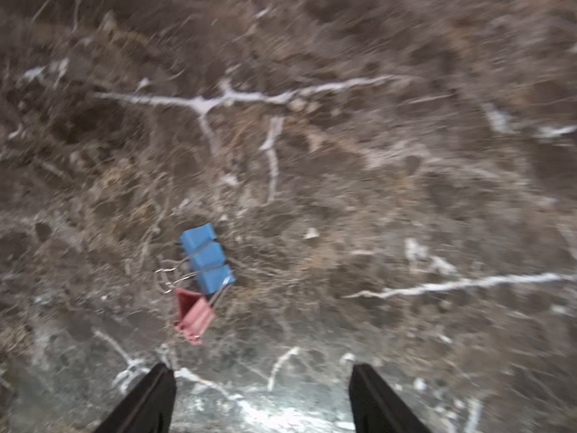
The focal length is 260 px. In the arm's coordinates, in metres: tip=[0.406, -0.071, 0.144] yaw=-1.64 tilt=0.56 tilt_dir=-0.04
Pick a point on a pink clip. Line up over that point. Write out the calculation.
Pink clip: at (193, 315)
Spot straight below the gripper: (265, 306)
Error right in the image ≈ -0.050 m
Error up in the image ≈ 0.002 m
Image right, in the arm's axes = (cos(yaw), sin(yaw)) = (cos(-1.64), sin(-1.64)) = (-0.069, -0.998)
Image up, in the arm's axes = (-sin(yaw), cos(yaw)) = (0.998, -0.069)
Move = error right × image right + error up × image up = -0.050 × (-0.069, -0.998) + 0.002 × (0.998, -0.069) = (0.005, 0.050) m
Goal = tip + move = (0.406, -0.071) + (0.005, 0.050) = (0.411, -0.021) m
Distance to move = √(0.005² + 0.050²) = 0.050 m
Lined up before moving (within 0.02 m)? 0.050 ≥ 0.02, so no
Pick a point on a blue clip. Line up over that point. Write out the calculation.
Blue clip: at (206, 259)
Spot straight below the gripper: (265, 306)
Error right in the image ≈ -0.048 m
Error up in the image ≈ 0.038 m
Image right, in the arm's axes = (cos(yaw), sin(yaw)) = (cos(-1.64), sin(-1.64)) = (-0.069, -0.998)
Image up, in the arm's axes = (-sin(yaw), cos(yaw)) = (0.998, -0.069)
Move = error right × image right + error up × image up = -0.048 × (-0.069, -0.998) + 0.038 × (0.998, -0.069) = (0.041, 0.045) m
Goal = tip + move = (0.406, -0.071) + (0.041, 0.045) = (0.447, -0.026) m
Distance to move = √(0.041² + 0.045²) = 0.061 m
Lined up before moving (within 0.02 m)? 0.061 ≥ 0.02, so no
